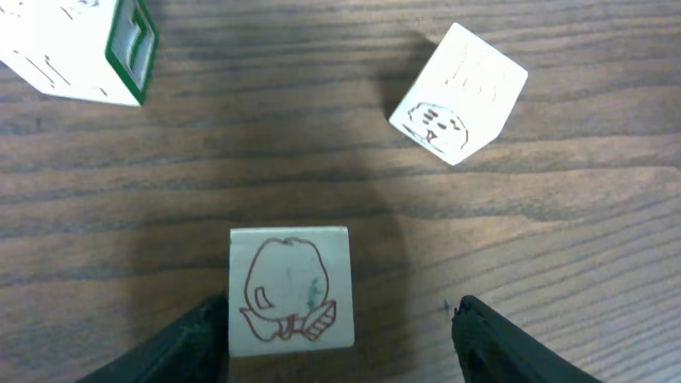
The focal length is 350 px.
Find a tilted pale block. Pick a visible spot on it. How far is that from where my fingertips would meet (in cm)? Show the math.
Where the fingertips would meet: pixel (339, 314), depth ≈ 9.5 cm
Tilted pale block: pixel (458, 94), depth ≈ 10.8 cm
Ahead = object depth − fingertip depth = 10.8 − 9.5 = 1.3 cm
Right of the fingertips ≈ 3.7 cm
Down from the fingertips ≈ -6.5 cm
Distance = √(ahead² + right² + down²) = √(1.3² + 3.7² + (-6.5)²) = 7.6 cm
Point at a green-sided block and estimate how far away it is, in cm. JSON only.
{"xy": [85, 48], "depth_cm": 9.1}
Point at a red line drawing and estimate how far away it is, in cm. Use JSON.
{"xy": [289, 287], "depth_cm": 8.4}
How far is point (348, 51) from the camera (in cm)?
14.1
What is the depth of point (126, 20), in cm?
9.9
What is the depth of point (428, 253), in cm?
12.6
